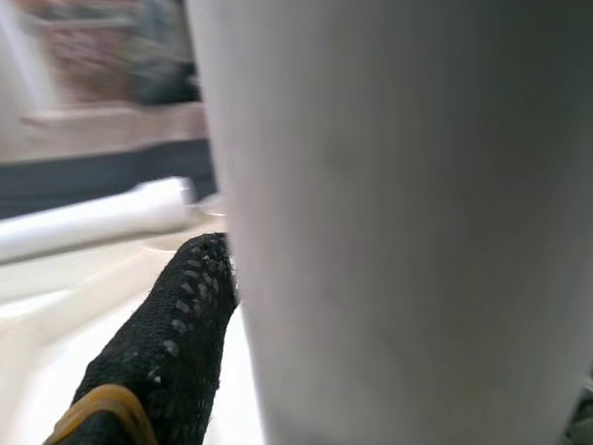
camera range to pixel (128, 30):
82.2 centimetres
camera range to pixel (434, 305):
5.3 centimetres
camera range to pixel (75, 118):
88.6 centimetres
camera range to pixel (151, 23):
81.8 centimetres
